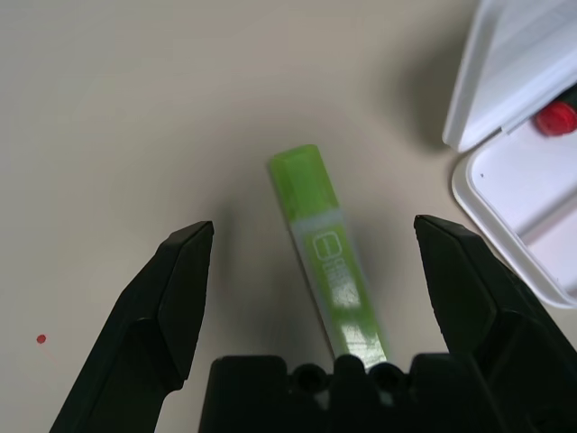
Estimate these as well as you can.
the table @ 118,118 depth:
7 in
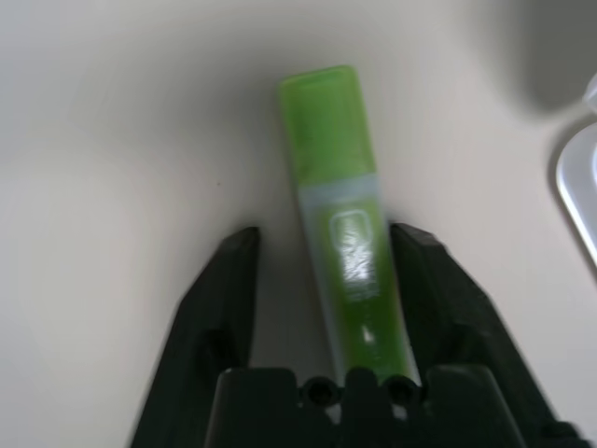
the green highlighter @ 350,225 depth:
4 in
